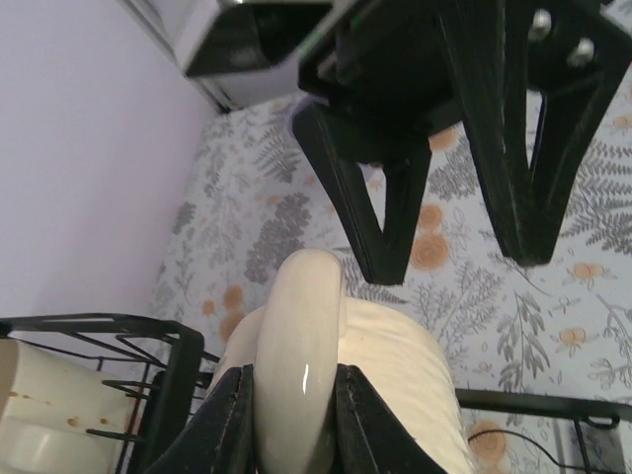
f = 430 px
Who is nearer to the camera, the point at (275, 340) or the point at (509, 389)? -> the point at (275, 340)
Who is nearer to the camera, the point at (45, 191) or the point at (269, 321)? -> the point at (269, 321)
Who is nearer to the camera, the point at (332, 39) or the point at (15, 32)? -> the point at (332, 39)
